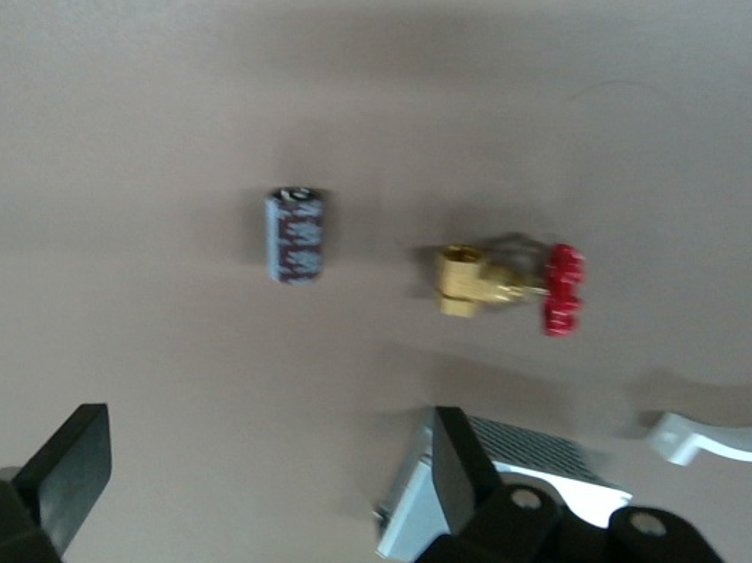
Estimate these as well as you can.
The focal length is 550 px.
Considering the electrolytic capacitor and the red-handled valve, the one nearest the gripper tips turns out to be the electrolytic capacitor.
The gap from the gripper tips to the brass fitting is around 17.3 cm.
